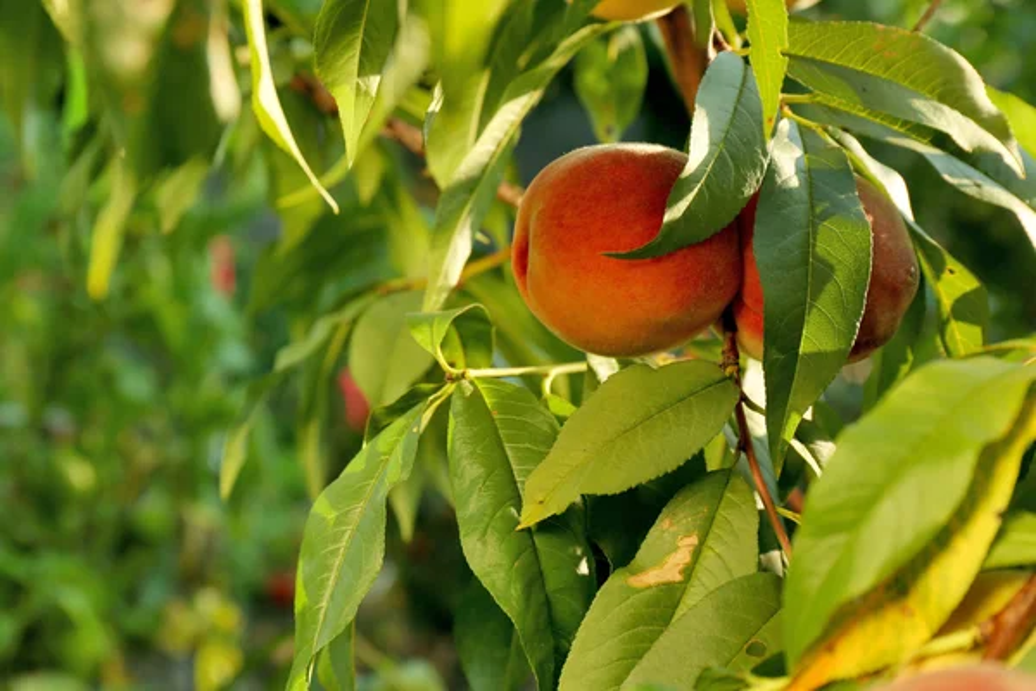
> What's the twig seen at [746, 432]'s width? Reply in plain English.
For the twig seen at [746, 432], the width is 0.4 centimeters.
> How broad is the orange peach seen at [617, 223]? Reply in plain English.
Width-wise, the orange peach seen at [617, 223] comes in at 7.0 centimeters.
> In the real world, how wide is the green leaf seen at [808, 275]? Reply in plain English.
A grasp on the green leaf seen at [808, 275] requires a jaw opening of about 3.1 centimeters.
